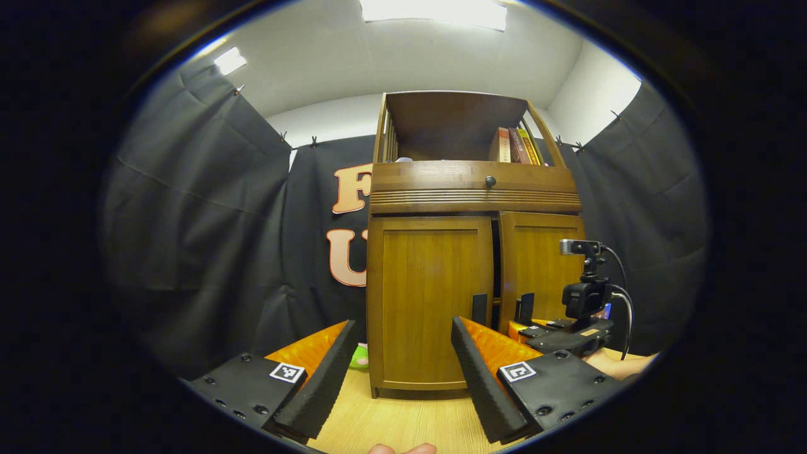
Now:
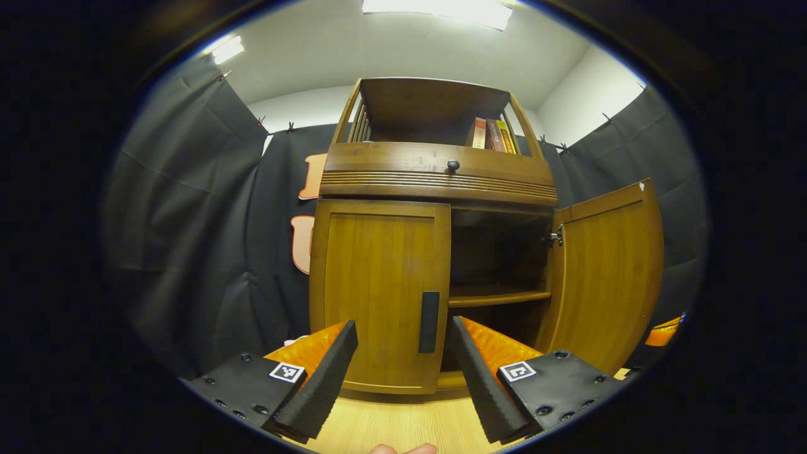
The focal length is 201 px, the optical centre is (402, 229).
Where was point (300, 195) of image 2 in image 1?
[334, 209]
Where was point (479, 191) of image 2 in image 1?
[514, 203]
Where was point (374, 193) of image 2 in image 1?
[422, 210]
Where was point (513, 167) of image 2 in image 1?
[541, 178]
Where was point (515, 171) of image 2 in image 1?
[543, 181]
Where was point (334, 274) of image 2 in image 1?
[391, 285]
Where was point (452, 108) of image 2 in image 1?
[475, 118]
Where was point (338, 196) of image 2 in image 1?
[389, 214]
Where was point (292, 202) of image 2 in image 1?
[326, 216]
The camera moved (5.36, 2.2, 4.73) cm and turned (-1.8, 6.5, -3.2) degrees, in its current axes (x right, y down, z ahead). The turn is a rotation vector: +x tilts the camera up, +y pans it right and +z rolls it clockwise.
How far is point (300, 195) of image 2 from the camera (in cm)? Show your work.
Match in image 1: (334, 209)
Lens distortion: too large to triangulate
Estimated depth ≈ 95.9 cm
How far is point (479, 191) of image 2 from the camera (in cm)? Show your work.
Match in image 1: (514, 203)
Lens distortion: too large to triangulate
Estimated depth ≈ 40.2 cm
